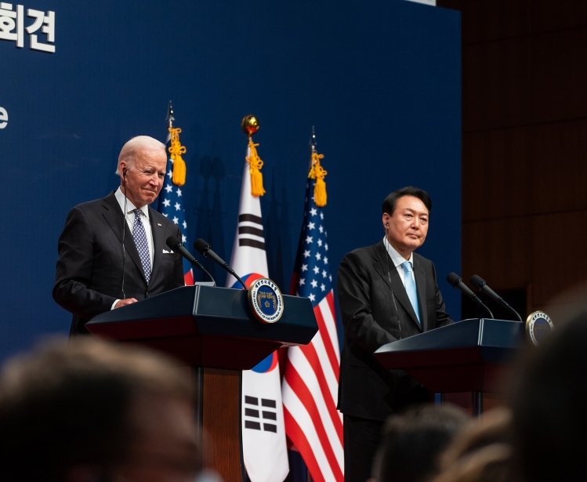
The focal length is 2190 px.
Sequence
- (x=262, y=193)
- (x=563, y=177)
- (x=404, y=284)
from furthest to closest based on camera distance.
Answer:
(x=563, y=177) > (x=262, y=193) > (x=404, y=284)

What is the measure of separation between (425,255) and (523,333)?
514 centimetres

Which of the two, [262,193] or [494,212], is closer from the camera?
[262,193]

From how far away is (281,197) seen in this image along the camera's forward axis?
41.1 ft

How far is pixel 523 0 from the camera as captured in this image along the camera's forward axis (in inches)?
765

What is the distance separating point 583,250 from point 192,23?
7329 mm

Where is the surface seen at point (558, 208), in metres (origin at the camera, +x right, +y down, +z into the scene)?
(2.28, -0.28, 18.84)

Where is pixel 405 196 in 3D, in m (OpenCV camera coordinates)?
(0.52, -0.21, 10.08)

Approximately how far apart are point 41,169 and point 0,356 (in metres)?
1.05

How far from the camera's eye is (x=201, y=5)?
12.2 meters

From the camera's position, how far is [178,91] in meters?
11.8

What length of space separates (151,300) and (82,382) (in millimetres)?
5590

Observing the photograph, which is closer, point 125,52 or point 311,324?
point 311,324

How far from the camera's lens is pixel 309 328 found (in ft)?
25.0

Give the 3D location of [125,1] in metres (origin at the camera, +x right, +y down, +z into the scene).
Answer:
(-0.88, -1.26, 11.53)

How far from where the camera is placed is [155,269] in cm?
839

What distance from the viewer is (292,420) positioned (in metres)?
11.4

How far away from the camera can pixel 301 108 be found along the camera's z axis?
1279 cm

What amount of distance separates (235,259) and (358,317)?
2.30m

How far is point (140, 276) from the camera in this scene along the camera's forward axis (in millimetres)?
8336

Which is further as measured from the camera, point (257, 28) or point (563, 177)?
point (563, 177)

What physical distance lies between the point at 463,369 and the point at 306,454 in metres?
3.16

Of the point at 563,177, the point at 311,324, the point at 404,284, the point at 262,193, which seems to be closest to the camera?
the point at 311,324
